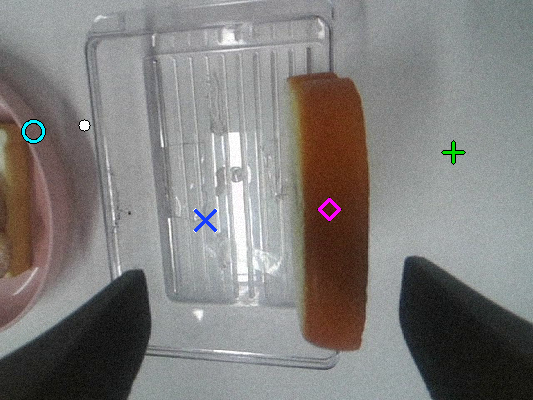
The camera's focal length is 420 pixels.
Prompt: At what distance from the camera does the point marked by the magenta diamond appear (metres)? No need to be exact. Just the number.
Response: 0.12

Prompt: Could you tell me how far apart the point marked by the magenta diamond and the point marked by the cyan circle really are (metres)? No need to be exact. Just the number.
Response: 0.23

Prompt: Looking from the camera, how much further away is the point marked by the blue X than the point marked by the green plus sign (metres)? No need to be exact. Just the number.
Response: 0.04

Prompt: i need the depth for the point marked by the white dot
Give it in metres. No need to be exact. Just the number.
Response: 0.29

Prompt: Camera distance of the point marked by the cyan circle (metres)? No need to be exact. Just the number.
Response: 0.27

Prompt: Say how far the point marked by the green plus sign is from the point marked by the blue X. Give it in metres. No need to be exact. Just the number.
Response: 0.16

